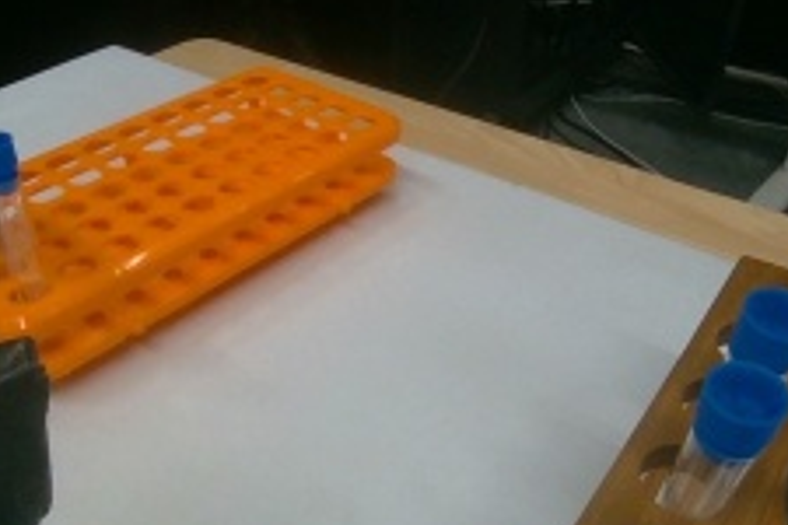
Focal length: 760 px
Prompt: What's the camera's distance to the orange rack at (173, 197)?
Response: 370 millimetres

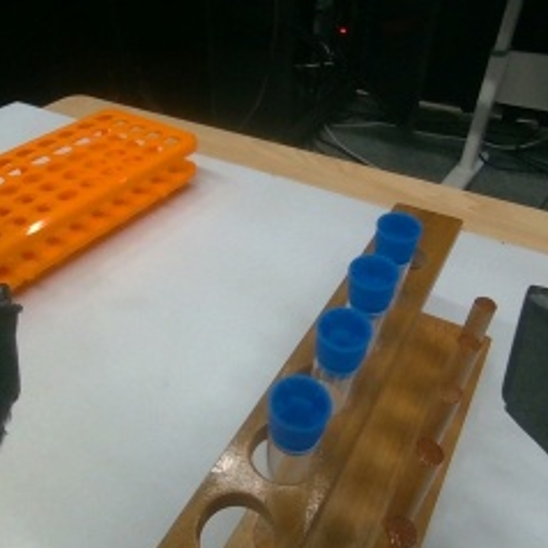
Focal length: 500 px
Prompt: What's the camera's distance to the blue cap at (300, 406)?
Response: 132 millimetres

